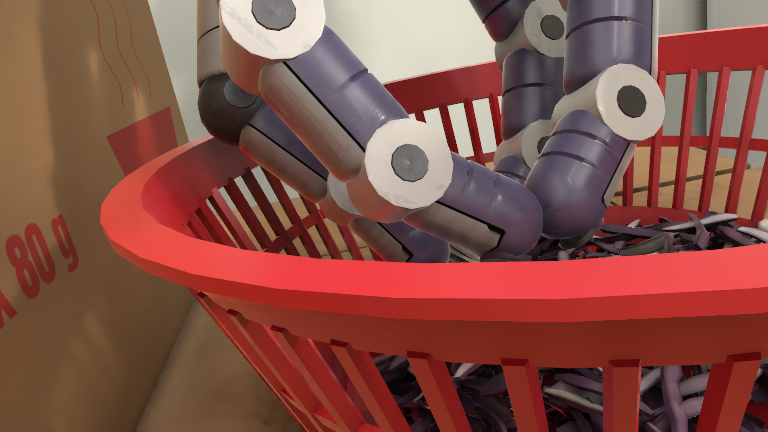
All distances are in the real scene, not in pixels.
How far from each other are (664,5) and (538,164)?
1.114 m

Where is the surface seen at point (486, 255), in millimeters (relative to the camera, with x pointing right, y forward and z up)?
(31, 169, -12)

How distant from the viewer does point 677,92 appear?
1155mm

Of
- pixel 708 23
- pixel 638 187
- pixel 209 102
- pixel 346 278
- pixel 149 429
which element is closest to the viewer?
pixel 346 278

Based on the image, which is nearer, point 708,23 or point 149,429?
point 149,429

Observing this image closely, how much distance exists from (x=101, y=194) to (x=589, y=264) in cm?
22.4

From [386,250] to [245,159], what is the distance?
0.081 metres

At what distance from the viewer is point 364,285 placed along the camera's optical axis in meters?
0.076

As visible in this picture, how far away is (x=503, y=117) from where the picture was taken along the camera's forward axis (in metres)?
0.249

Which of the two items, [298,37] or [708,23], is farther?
[708,23]

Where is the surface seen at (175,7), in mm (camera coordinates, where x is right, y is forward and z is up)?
(-368, 1004, 368)

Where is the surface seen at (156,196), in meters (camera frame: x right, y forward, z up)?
(-0.070, 0.174, 0.006)

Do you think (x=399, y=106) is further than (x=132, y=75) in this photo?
No

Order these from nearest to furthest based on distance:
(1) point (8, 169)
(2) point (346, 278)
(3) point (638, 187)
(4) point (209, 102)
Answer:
(2) point (346, 278), (1) point (8, 169), (4) point (209, 102), (3) point (638, 187)

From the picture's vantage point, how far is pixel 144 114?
31.7cm

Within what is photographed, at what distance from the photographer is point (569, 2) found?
7.81 inches

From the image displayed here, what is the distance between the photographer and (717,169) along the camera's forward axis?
15.60 inches

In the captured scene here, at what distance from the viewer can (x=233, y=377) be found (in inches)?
10.03

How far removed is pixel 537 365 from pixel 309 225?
0.198m

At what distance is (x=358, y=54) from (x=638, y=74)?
927 millimetres

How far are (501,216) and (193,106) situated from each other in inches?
39.27

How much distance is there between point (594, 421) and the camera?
0.158m

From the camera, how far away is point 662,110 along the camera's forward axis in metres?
0.181
